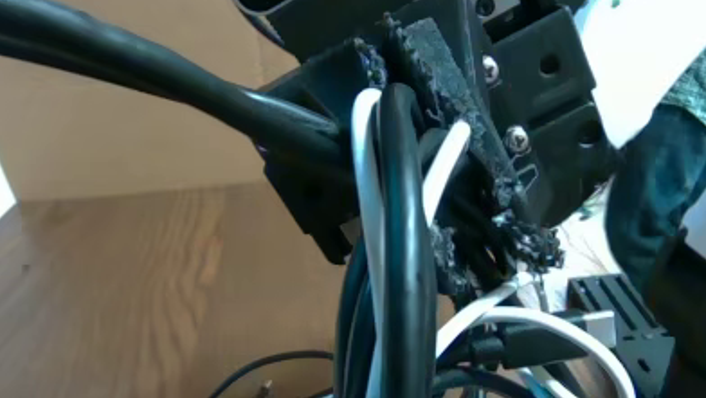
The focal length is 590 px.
As for the surface at [325, 143] and the surface at [27, 144], the farther away is the surface at [27, 144].
The range from the camera to the surface at [4, 231] is 841 mm.
Out of the surface at [609, 98] and the surface at [298, 352], the one further from the camera is the surface at [298, 352].
Going straight from the surface at [27, 144] to the surface at [2, 27] covers 927 mm.
A string stretched from the surface at [609, 98] to the surface at [4, 231] would measure 849 mm.
Relative to the camera, the surface at [535, 87] sits at a depth of 173 mm.
The depth of the surface at [2, 27] is 68 mm.
The direct distance between the surface at [325, 143] and the surface at [535, 87] works out to 106 mm.
